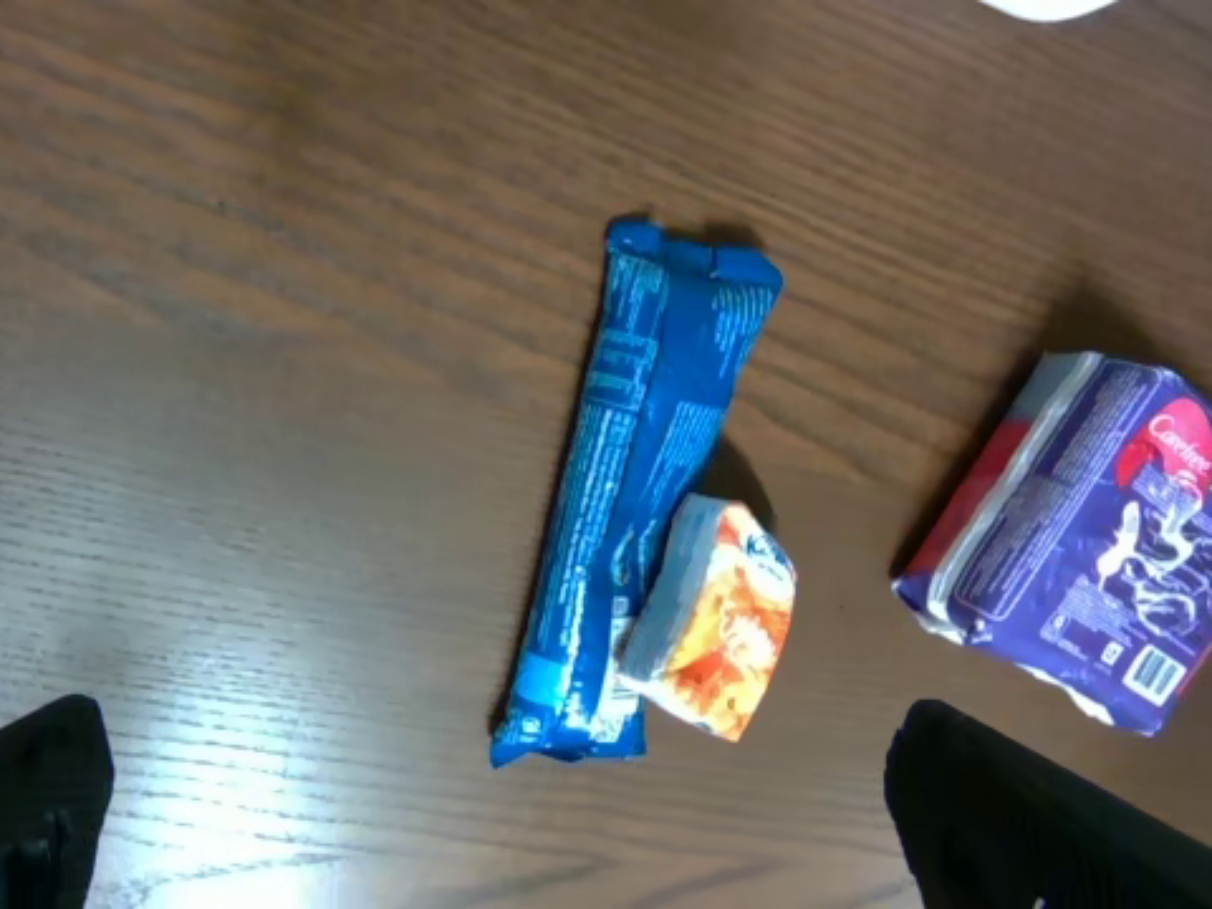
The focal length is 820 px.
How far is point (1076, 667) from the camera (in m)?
0.313
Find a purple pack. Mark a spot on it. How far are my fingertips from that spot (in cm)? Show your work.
Where the fingertips would meet: at (485, 747), depth: about 9.5 cm
Purple pack: at (1097, 551), depth: about 30.3 cm
Ahead = object depth - fingertip depth = 30.3 - 9.5 = 20.8 cm
Right of the fingertips: about 22.6 cm
Down from the fingertips: about 0.2 cm
Total distance = sqrt(ahead^2 + right^2 + down^2) = sqrt(20.8^2 + 22.6^2 + 0.2^2) = 30.7 cm
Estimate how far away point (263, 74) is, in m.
0.241
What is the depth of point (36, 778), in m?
0.086
